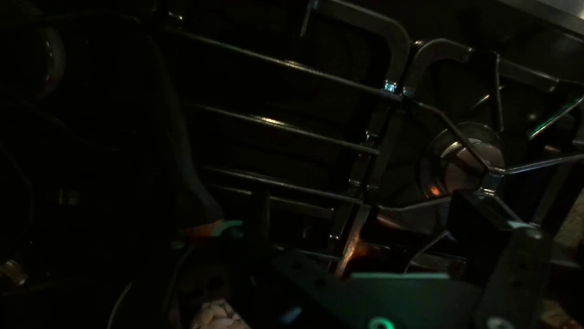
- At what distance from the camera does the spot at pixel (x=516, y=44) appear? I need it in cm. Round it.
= 33
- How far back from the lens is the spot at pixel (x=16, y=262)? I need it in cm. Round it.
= 33
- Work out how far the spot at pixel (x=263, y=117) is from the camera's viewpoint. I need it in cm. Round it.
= 32
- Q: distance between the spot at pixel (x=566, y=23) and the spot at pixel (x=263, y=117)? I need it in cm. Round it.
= 31
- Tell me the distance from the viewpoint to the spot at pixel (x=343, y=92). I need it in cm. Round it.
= 32
